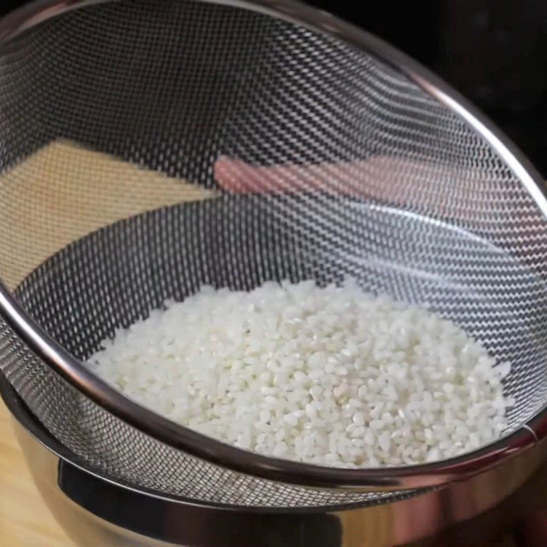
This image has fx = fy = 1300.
<question>how much deeper in the frame is the spot at (10,155) than the spot at (221,431)
Measure in centimeters. Round it.</question>
<answer>roughly 9 centimeters</answer>
<question>I want to know how far the spot at (212,413) is from the camera. Measure in centimeters. Round it.</question>
<answer>roughly 42 centimeters</answer>
<question>How far apart, point to point, are the pile of rice at (312,373) and the spot at (270,210) (centimeters)? Round it.</question>
<answer>roughly 11 centimeters</answer>
<question>Tell me the distance from the viewpoint to the pile of rice. Measure in centimeters. Round it.</question>
<answer>roughly 43 centimeters</answer>
<question>Let me check the distance from the spot at (221,431) to the spot at (10,155). Measure in centimeters. Round it.</question>
<answer>roughly 16 centimeters</answer>
<question>Find the depth of the spot at (270,210). Measure in centimeters. Round it.</question>
<answer>roughly 52 centimeters</answer>
